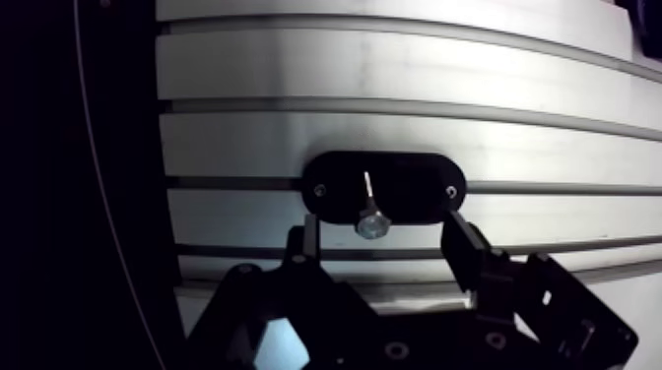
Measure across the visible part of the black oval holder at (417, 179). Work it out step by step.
True size ≈ 10.4 cm
Edge pixels: (301, 186), (466, 189)
Size in pixels = √((466 − 301)² + (189 − 186)²) = 165 px
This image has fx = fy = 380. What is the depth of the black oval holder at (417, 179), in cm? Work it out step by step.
Depth = focal length × true size ÷ size in pixels = 380 × 10.4 ÷ 165 = 24.0 cm
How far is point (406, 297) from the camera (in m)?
0.253
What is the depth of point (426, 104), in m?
0.226
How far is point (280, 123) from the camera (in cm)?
22.4
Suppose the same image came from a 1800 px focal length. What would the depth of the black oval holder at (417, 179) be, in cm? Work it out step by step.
Depth = focal length × true size ÷ size in pixels = 1800 × 10.4 ÷ 165 = 113.5 cm
